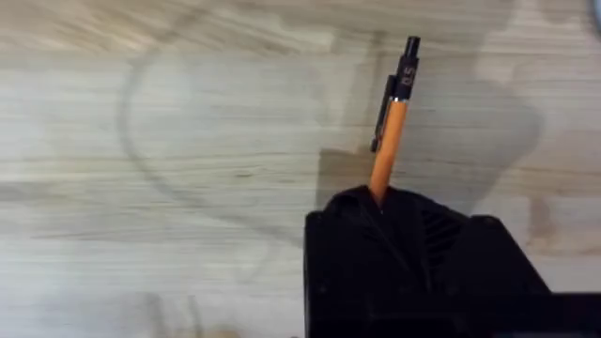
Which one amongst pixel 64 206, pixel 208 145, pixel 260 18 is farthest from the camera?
pixel 64 206

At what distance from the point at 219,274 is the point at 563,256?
0.253 metres

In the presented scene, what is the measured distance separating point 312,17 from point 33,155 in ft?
0.721

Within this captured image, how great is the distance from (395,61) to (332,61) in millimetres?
39

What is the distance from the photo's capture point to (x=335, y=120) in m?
0.226

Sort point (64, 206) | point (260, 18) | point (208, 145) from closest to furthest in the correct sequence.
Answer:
point (260, 18) < point (208, 145) < point (64, 206)

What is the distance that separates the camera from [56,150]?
9.64 inches

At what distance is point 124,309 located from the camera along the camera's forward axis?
0.281 metres

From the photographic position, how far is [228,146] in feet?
0.775

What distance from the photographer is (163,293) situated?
27.4cm

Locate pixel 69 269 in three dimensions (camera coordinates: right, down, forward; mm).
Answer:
(-183, 78, 273)

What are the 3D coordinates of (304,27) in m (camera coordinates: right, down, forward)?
(0.004, -0.089, 0.210)

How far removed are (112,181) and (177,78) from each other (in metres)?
0.092

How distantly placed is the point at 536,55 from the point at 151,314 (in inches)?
13.09

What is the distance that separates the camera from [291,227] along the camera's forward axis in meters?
0.251

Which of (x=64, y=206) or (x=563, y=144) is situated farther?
(x=64, y=206)

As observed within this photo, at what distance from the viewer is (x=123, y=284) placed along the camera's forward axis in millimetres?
274

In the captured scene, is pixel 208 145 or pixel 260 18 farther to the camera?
pixel 208 145

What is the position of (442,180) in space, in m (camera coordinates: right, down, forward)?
(0.099, 0.006, 0.234)

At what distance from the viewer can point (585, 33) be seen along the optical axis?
0.202 meters

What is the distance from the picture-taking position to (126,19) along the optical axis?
215 mm

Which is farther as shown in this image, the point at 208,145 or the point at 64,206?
the point at 64,206

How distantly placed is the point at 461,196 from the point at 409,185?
0.119 feet
